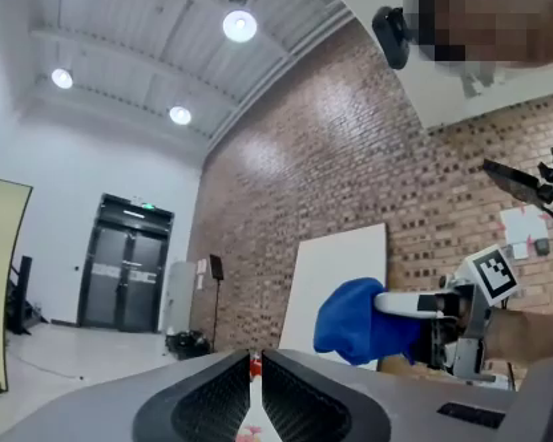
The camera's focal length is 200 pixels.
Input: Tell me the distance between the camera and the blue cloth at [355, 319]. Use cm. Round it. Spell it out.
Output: twenty-one centimetres
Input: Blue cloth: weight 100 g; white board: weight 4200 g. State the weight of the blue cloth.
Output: The blue cloth weighs 100 g.
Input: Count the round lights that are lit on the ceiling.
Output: Three lights
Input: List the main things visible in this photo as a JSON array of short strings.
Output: ["brick wall", "white board", "blue cloth", "double door", "ceiling lights", "black gripper fingers", "grey tabletop", "black and white square marker", "light on a stand"]
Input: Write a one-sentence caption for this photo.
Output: A gripper's view across a grey table in a high-ceilinged room with a brick wall, where another gripper holds a blue cloth.
